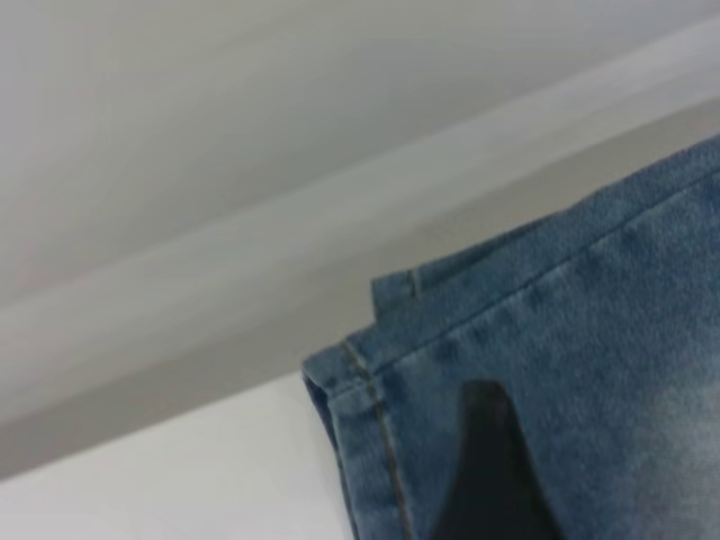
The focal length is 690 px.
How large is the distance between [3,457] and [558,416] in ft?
0.712

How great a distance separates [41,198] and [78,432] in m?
0.094

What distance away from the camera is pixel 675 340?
0.743ft

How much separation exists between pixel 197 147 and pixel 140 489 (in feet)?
0.423

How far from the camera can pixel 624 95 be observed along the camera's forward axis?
0.935ft

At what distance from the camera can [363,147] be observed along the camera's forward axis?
270 mm

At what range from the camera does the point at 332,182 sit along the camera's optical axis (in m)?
0.278

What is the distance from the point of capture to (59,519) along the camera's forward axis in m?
0.259

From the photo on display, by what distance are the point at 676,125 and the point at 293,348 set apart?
0.601 feet

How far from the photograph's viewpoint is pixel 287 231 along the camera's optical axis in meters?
0.290

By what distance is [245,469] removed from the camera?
25.4 cm

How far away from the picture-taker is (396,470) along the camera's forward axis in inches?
9.10

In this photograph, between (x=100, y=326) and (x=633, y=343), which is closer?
(x=633, y=343)

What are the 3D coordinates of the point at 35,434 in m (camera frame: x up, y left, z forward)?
(-0.065, 0.137, 0.286)

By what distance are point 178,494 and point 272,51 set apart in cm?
16.3

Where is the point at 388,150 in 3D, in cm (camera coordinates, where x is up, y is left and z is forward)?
(5.1, -0.8, 27.4)

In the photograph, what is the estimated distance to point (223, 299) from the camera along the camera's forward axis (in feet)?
0.981

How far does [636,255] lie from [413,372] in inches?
3.33

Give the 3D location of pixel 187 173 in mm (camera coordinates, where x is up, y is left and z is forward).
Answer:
(40, 69, 263)
